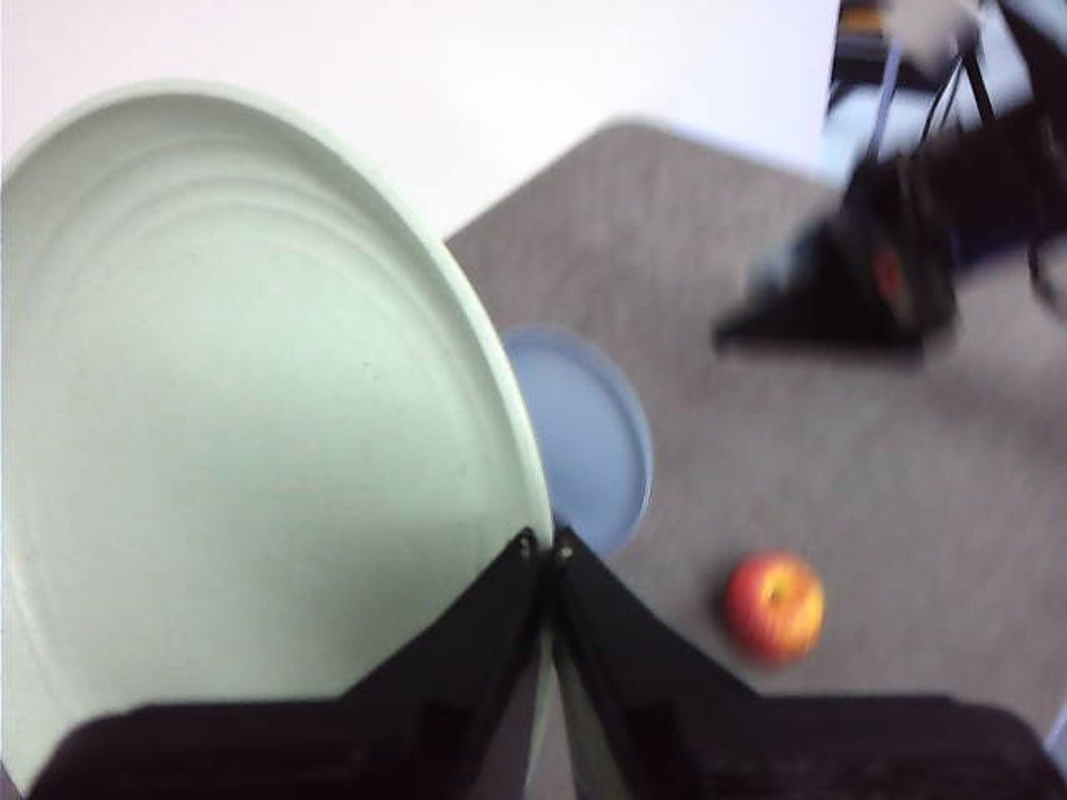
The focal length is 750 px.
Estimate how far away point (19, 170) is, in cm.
17.3
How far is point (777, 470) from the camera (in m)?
0.707
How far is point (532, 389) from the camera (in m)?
0.645
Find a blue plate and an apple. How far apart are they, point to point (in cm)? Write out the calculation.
Blue plate: pixel (587, 415), depth ≈ 62.5 cm
Apple: pixel (776, 595), depth ≈ 57.0 cm
Difference across the image ≈ 19.2 cm
Depth difference = 62.5 - 57.0 = 5.5 cm
Distance = √(difference across the image² + depth difference²) = √(19.2² + 5.5²) = 20.0 cm
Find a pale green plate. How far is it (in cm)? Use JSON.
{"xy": [272, 454], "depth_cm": 17.9}
